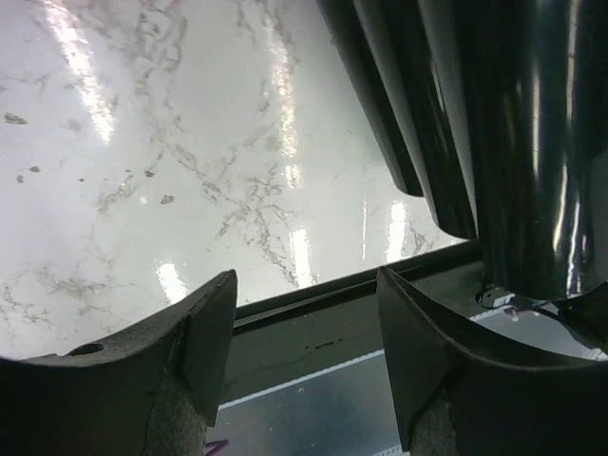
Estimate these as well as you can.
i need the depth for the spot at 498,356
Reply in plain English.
67 mm from the camera.
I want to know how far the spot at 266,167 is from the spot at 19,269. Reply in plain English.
It comes to 205 mm.
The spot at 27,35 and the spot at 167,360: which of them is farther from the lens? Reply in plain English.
Farther: the spot at 27,35
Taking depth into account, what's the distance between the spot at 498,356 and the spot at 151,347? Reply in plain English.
Just about 65 mm.
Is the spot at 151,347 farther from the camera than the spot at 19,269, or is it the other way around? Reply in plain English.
I think the spot at 19,269.
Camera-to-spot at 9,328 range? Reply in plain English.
The depth is 307 mm.
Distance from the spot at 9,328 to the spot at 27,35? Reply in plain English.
That's roughly 235 mm.
